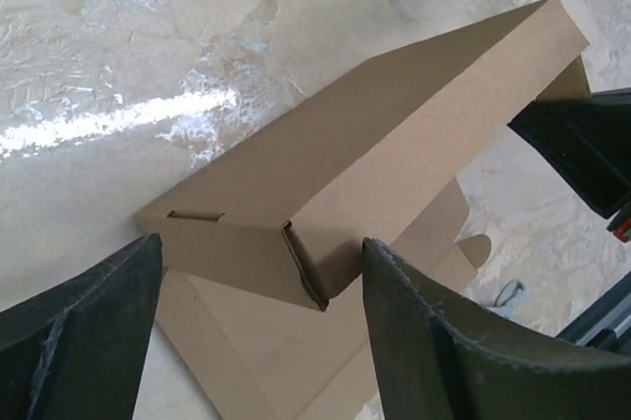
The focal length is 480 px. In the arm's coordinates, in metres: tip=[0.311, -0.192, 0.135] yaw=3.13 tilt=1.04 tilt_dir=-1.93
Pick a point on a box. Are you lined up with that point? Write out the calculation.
Box: pixel (262, 231)
Where the gripper would land if lowered vertically: (259, 246)
Error right in the picture ≈ 0.000 m
Error up in the picture ≈ 0.005 m
Picture right, in the arm's axes = (cos(yaw), sin(yaw)) = (cos(3.13), sin(3.13)) = (-1.000, 0.012)
Picture up, in the arm's axes = (-sin(yaw), cos(yaw)) = (-0.012, -1.000)
Move = error right × picture right + error up × picture up = 0.000 × (-1.000, 0.012) + 0.005 × (-0.012, -1.000) = (0.000, -0.005) m
Goal = tip + move = (0.311, -0.192) + (0.000, -0.005) = (0.311, -0.197) m
Length of the move = √(0.000² + (-0.005)²) = 0.005 m
Lined up (within 0.02 m)? 0.005 < 0.02, so yes
